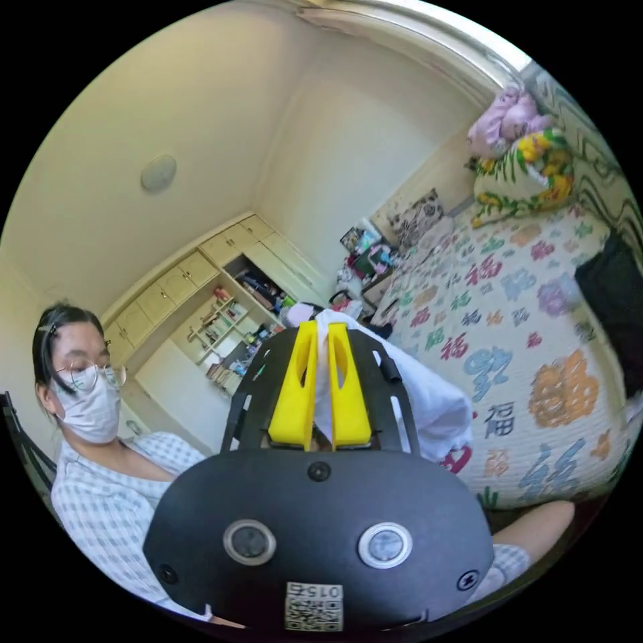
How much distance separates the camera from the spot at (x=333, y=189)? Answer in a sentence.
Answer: The range from the camera to the spot at (x=333, y=189) is 237 cm.
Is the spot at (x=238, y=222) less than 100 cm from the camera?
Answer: No
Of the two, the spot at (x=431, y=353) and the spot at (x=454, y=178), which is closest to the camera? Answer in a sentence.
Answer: In the depth comparison of the spot at (x=431, y=353) and the spot at (x=454, y=178), the closer one is the spot at (x=431, y=353).
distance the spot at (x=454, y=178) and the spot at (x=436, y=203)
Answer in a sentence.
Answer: The spot at (x=454, y=178) and the spot at (x=436, y=203) are 40 cm apart.
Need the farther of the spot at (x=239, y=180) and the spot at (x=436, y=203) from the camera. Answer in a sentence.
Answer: Between the spot at (x=239, y=180) and the spot at (x=436, y=203), the object deeper in the scene is the spot at (x=239, y=180).
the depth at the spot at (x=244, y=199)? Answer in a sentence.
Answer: The estimated depth of the spot at (x=244, y=199) from the camera is 289 cm.
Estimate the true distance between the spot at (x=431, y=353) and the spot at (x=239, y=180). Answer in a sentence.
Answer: The straight-line distance between the spot at (x=431, y=353) and the spot at (x=239, y=180) is 349 cm.
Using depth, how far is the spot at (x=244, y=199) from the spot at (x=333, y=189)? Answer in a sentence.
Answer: The spot at (x=244, y=199) and the spot at (x=333, y=189) sit about 172 cm from each other.
